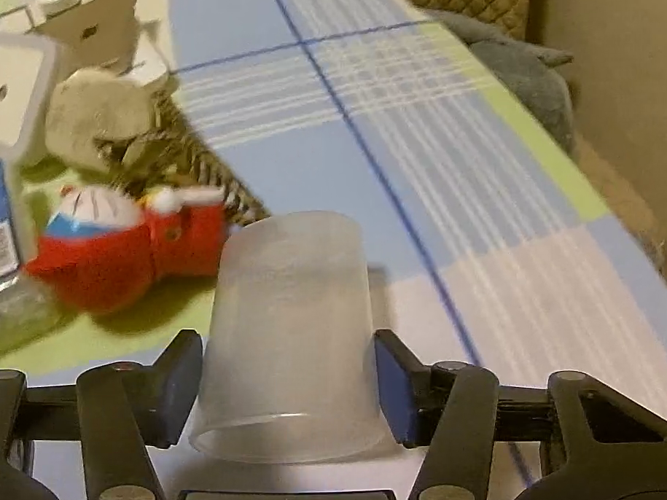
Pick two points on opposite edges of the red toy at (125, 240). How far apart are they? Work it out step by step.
Actual size ≈ 3.9 cm
Edge pixels: (124, 307), (126, 196)
Apparent size = sqrt((126 - 124)^2 + (307 - 196)^2) = 111 px
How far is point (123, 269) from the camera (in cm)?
17.9
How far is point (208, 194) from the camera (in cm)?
19.2
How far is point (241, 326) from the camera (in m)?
0.13
